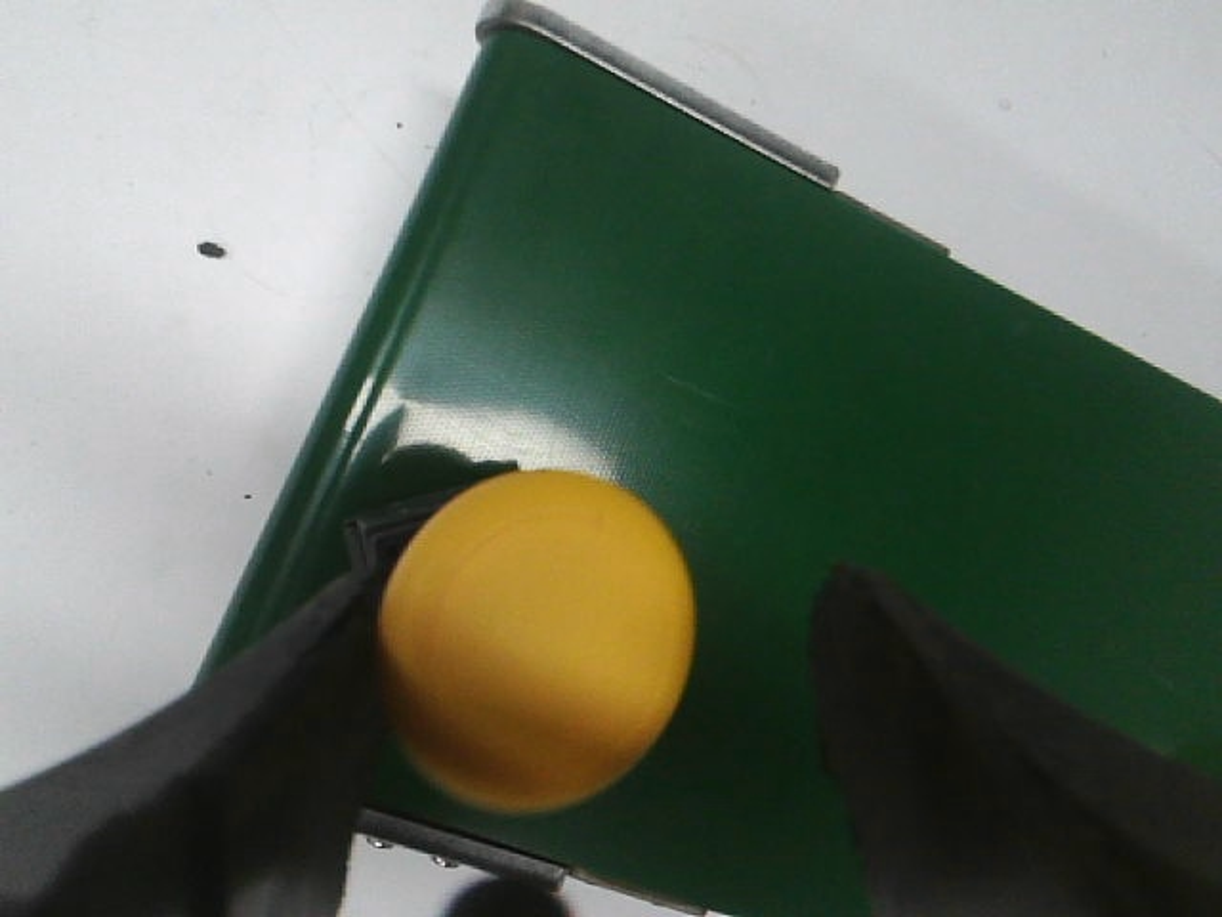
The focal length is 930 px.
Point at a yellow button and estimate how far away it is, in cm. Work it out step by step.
Position in the image: (537, 629)
Opposite edges: (537, 472), (537, 810)
Span in the image = 810 - 472 = 338 px
True span ≈ 3.9 cm
Distance = focal length × true span / span in the image = 930 × 3.9 / 338 = 10.7 cm
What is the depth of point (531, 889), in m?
0.253
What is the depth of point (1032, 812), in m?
0.074
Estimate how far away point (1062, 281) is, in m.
0.303
